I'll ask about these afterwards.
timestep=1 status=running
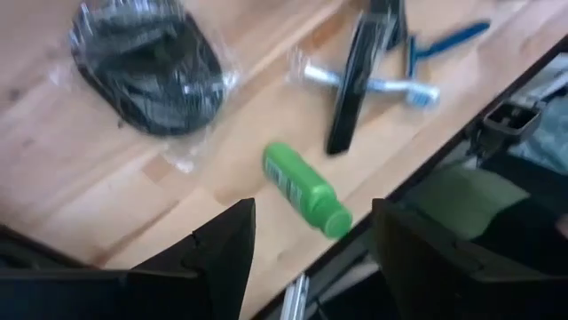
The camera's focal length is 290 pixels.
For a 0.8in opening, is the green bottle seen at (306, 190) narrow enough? No
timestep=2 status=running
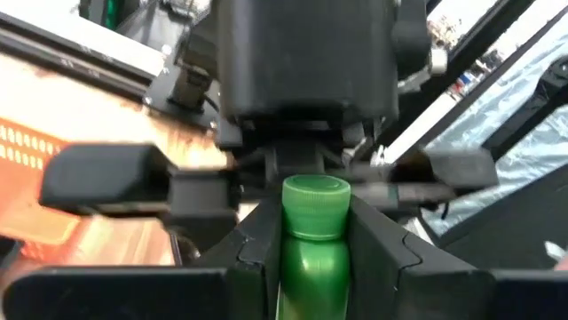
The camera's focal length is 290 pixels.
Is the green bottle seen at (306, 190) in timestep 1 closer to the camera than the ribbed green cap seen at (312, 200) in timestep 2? No
